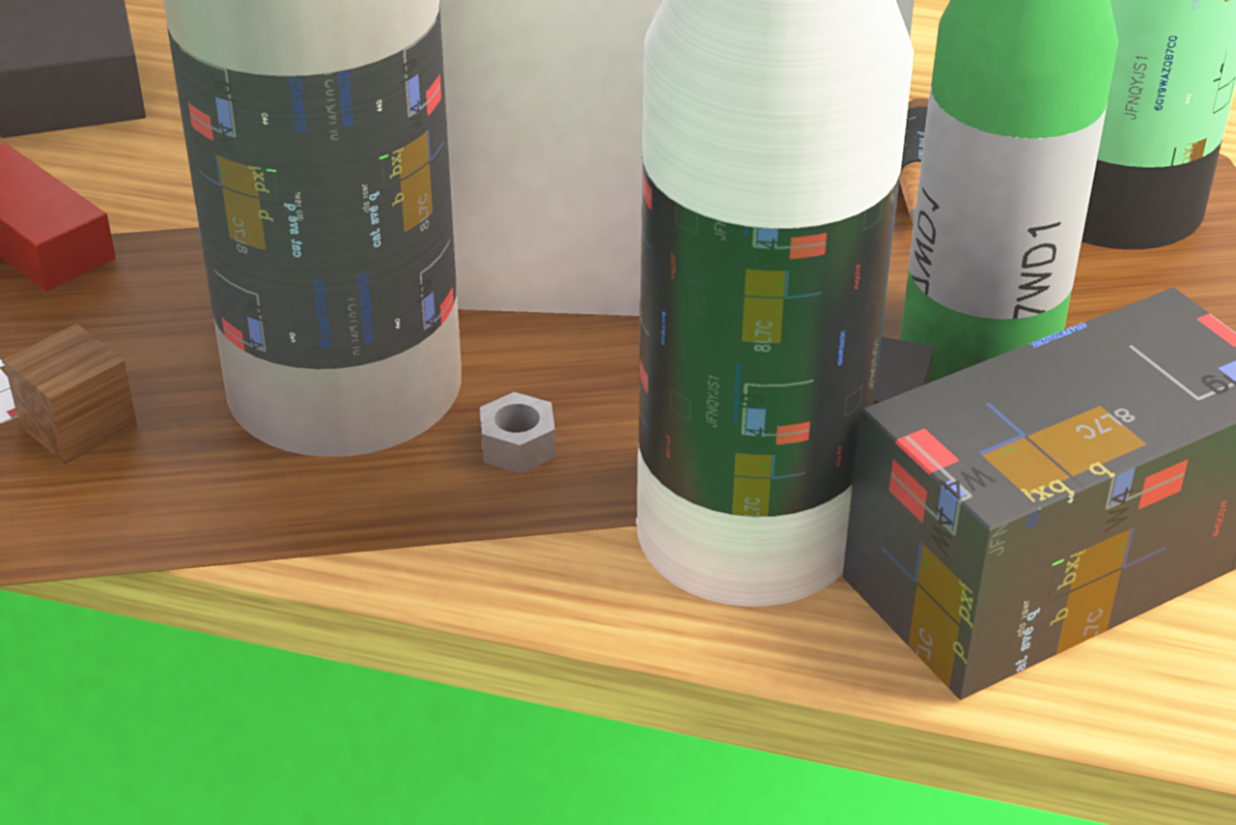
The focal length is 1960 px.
Query: Guess how far the nut seen at 518,432 is from the lens. Answer in inches.
Result: Looks like 28.0 inches.
Query: Distance of the block seen at 48,224 from the lens? Answer in inches.
Result: Estimated at 30.4 inches.
Query: What's the depth to the box seen at 1049,491? Answer in inches.
Result: It's roughly 22.7 inches from the lens.
Query: Tell me the distance from the viewpoint to point 100,693. Answer in inches.
Result: It's roughly 56.5 inches from the lens.
Query: The nut seen at 518,432 to the box seen at 1049,491, how far? Answer in inches.
Result: Roughly 8.3 inches.
Query: What's the camera depth reading for point 446,751? Answer in inches.
Result: About 54.9 inches.
Query: Which one is closer to the lens, point 887,164 or point 632,444, in this image?
Result: Should be point 887,164.
Query: Tell me the distance from the camera to point 597,281. Answer in inches.
Result: Somewhere near 29.8 inches.
